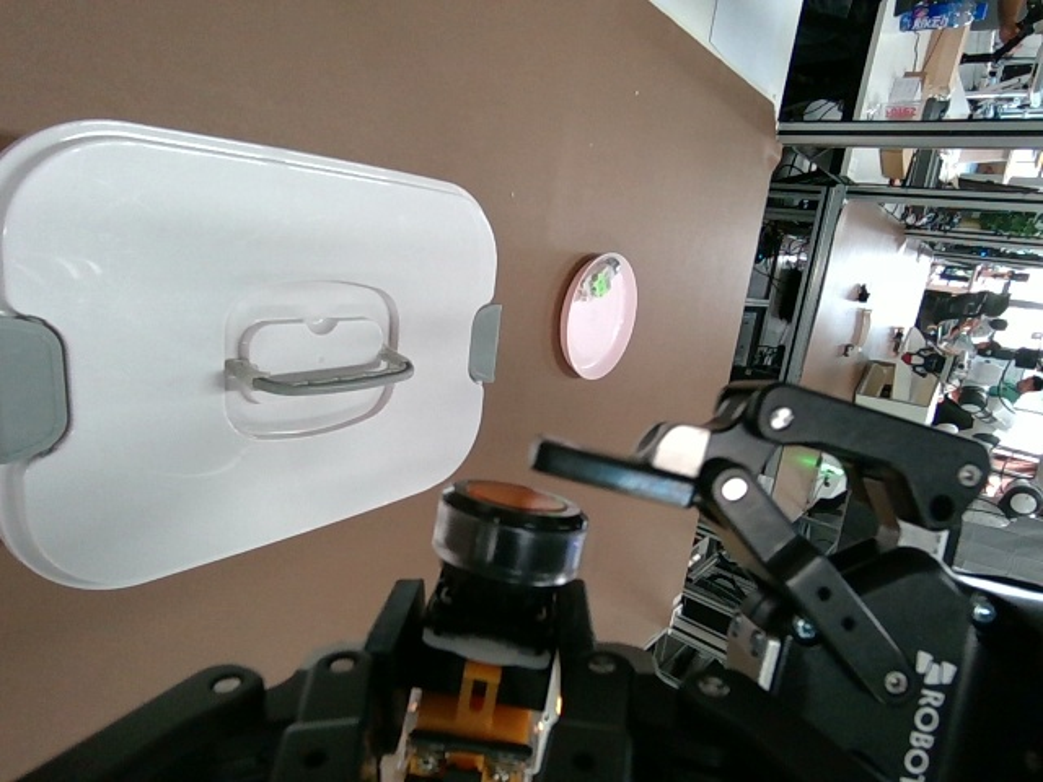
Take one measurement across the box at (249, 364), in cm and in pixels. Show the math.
Actual span: about 23.6 cm
Endpoints: (249, 144), (249, 549)
Span in pixels = 549 - 144 = 405 px
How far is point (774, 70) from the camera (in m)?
1.225
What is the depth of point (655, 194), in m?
0.977
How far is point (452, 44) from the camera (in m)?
0.600
